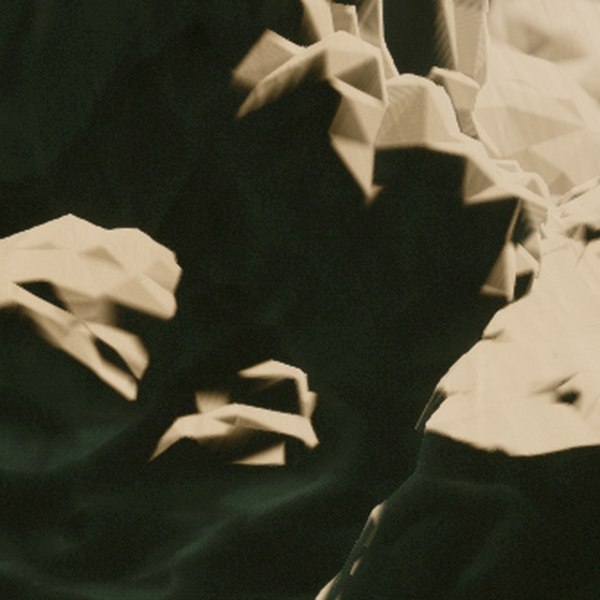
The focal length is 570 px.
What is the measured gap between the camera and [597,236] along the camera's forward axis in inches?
585

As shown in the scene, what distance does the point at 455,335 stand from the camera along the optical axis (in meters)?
12.9

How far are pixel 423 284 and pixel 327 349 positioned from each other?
8.48 ft

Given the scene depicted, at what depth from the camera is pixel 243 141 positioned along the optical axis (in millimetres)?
12224

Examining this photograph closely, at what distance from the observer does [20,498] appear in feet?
37.1

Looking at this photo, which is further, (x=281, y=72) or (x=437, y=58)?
(x=437, y=58)

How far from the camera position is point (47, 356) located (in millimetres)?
9695

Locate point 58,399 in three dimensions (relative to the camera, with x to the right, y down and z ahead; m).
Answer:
(-4.42, 1.85, 10.34)

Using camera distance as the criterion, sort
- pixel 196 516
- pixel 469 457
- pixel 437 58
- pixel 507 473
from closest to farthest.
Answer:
1. pixel 507 473
2. pixel 469 457
3. pixel 196 516
4. pixel 437 58

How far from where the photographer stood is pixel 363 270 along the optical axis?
12.5 meters

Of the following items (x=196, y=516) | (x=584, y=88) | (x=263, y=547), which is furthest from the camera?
(x=584, y=88)

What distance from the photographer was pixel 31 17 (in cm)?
1326

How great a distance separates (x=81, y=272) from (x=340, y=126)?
5.75 metres

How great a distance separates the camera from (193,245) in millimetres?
12120

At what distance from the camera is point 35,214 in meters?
13.0

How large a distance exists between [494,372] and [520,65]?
50.6 ft

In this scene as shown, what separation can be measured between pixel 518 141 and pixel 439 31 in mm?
5306

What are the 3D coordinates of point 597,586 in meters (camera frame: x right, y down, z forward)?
(3.90, 3.78, 7.27)

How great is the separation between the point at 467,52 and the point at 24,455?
16262mm

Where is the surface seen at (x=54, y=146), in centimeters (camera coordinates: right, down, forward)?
(-587, -361, 1406)

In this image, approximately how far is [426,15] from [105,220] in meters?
10.2

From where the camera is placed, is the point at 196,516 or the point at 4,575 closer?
the point at 196,516
